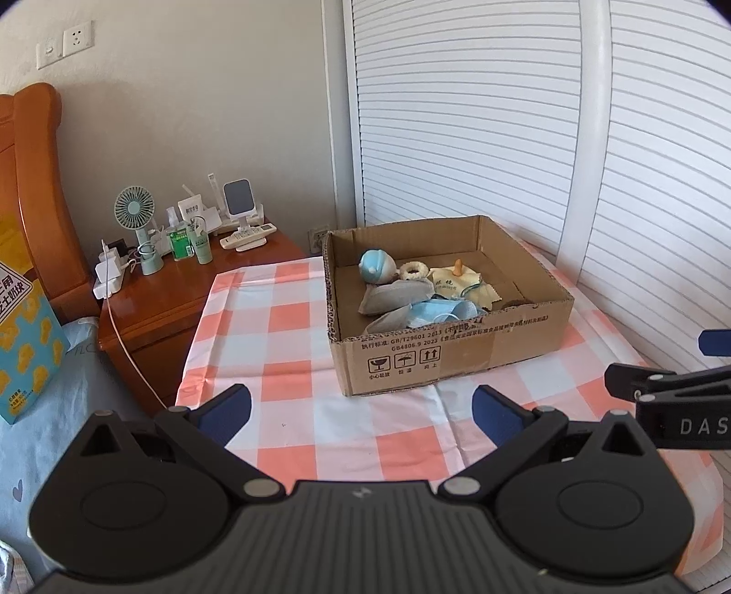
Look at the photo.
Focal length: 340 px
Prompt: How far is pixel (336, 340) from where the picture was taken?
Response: 290 millimetres

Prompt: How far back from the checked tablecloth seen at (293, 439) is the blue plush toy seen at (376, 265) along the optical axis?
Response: 141 millimetres

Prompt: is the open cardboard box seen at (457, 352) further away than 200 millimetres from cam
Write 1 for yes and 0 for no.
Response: 1

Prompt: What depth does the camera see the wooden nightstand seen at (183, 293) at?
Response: 617 millimetres

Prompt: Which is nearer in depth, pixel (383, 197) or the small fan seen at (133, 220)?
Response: the small fan seen at (133, 220)

